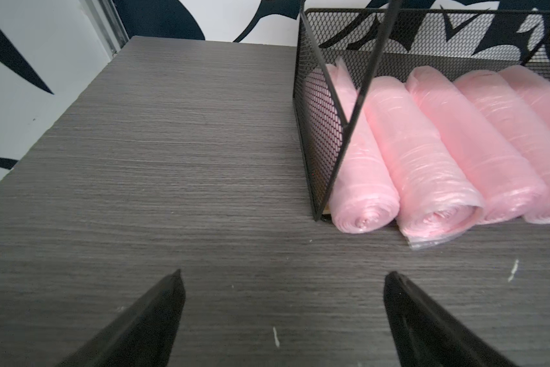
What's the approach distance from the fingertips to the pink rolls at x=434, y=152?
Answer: Approximately 7.6 cm.
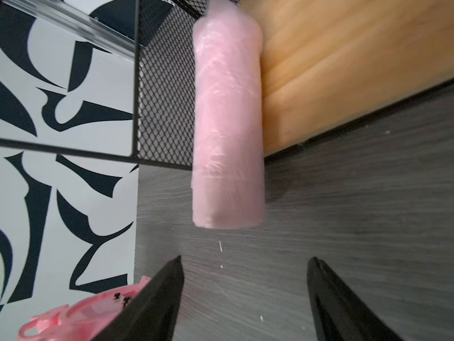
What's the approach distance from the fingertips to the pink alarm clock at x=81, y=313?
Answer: Approximately 5.9 cm.
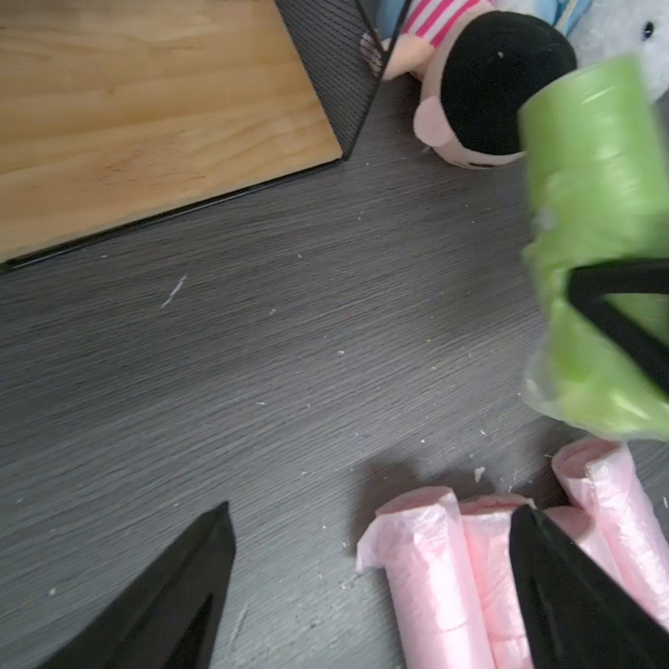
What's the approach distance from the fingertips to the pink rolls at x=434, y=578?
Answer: Approximately 6.1 cm.
